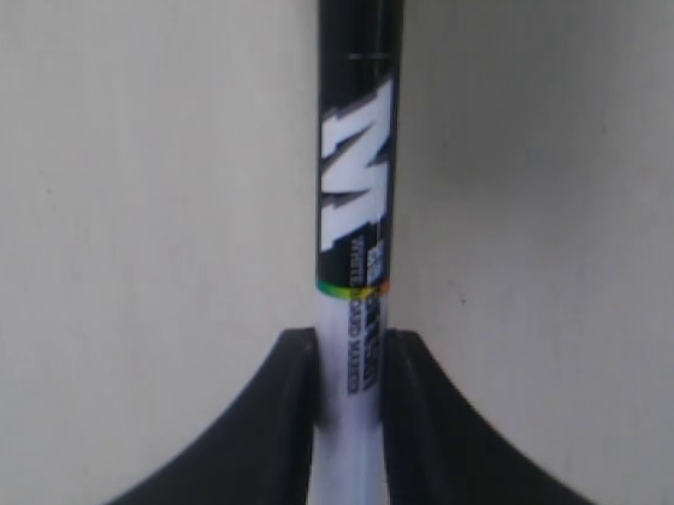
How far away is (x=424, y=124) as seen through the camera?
141mm

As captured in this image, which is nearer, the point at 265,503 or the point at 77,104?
the point at 265,503

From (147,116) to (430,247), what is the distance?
7.9 cm

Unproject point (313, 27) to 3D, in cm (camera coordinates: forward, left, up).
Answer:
(13.4, 0.5, 5.2)

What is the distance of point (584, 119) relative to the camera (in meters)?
0.135

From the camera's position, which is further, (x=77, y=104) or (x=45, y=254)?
(x=45, y=254)

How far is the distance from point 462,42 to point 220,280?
8.9cm

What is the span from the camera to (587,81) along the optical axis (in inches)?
5.18

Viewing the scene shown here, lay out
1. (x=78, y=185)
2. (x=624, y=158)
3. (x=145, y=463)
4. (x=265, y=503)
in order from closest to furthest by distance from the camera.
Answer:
1. (x=265, y=503)
2. (x=624, y=158)
3. (x=78, y=185)
4. (x=145, y=463)

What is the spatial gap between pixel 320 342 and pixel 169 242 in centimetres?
7.3

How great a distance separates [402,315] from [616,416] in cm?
6.7

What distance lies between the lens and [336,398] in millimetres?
109

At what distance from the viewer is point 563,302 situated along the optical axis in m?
0.156

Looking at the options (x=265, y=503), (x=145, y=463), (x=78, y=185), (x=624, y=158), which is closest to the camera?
(x=265, y=503)

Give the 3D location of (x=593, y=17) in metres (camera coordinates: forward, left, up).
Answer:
(0.126, -0.056, 0.051)

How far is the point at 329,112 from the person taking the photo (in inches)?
3.65

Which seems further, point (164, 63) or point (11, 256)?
point (11, 256)

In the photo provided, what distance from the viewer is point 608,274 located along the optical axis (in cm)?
15.1

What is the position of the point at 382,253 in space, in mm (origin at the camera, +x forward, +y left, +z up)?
(101, -8, 0)

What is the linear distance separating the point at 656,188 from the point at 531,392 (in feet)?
0.215

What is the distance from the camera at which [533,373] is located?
6.54 inches

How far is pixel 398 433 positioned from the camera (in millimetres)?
96

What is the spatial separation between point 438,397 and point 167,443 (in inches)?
5.12
